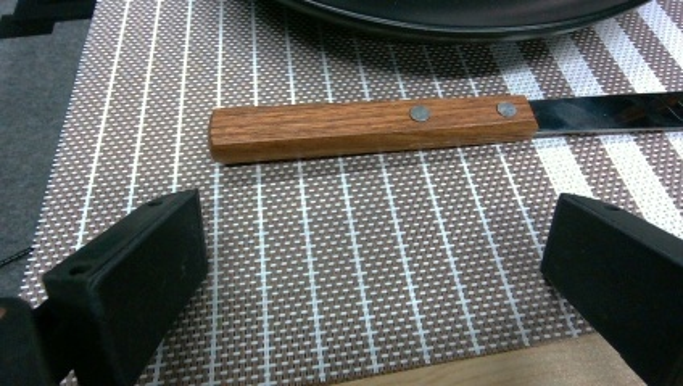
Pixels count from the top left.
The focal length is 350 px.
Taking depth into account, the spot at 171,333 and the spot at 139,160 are 5.6 cm apart.
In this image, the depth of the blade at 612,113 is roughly 11.7 cm.
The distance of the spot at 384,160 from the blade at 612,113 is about 8.0 cm.
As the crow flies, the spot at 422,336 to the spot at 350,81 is 8.8 cm.
